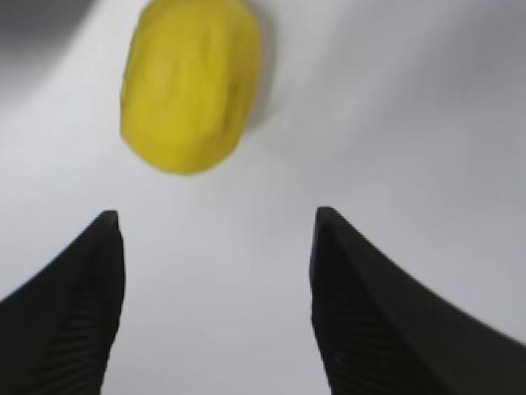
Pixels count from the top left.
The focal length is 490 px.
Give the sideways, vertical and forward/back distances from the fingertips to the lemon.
left: 6 mm; up: 24 mm; forward: 60 mm
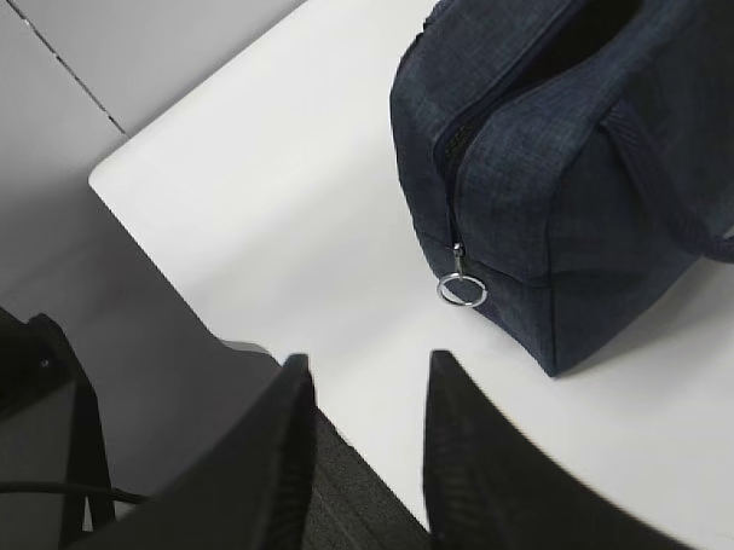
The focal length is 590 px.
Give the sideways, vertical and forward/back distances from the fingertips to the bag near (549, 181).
right: 77 mm; up: 5 mm; forward: 132 mm
